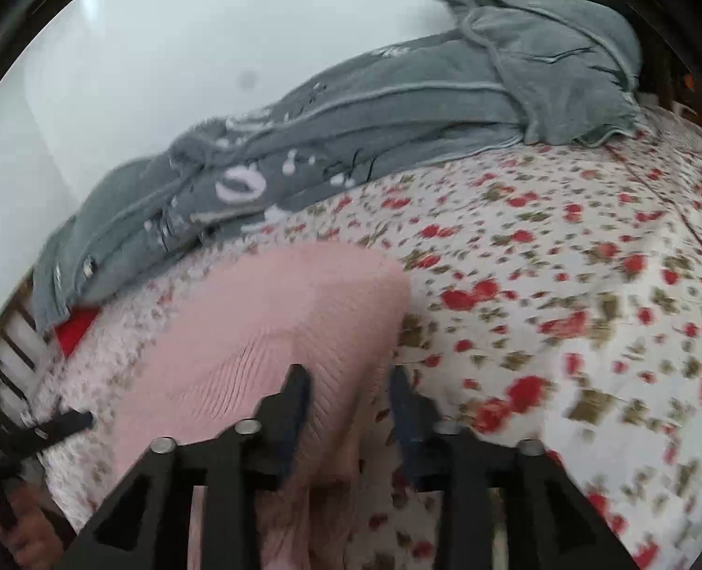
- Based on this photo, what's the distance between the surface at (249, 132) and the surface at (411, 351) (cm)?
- about 54.3 centimetres
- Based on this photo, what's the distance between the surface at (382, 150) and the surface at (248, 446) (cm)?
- about 41.1 centimetres
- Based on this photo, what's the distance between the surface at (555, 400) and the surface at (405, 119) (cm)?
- about 38.0 centimetres
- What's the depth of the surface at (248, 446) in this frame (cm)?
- about 6.8 centimetres
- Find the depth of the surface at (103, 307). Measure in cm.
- about 70.1 centimetres
